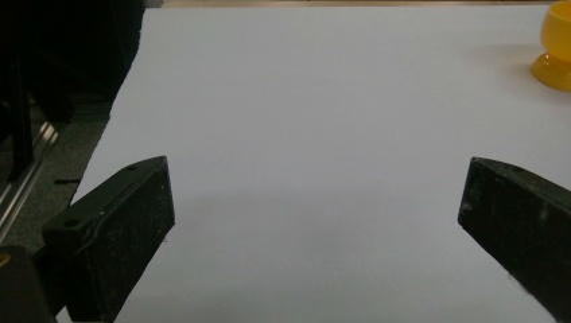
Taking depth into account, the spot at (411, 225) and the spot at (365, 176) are 4.6 centimeters apart.
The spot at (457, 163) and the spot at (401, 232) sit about 8.5 centimeters from each other.
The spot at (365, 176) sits 21.8 centimeters from the camera.
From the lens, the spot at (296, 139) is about 24.2 centimeters away.
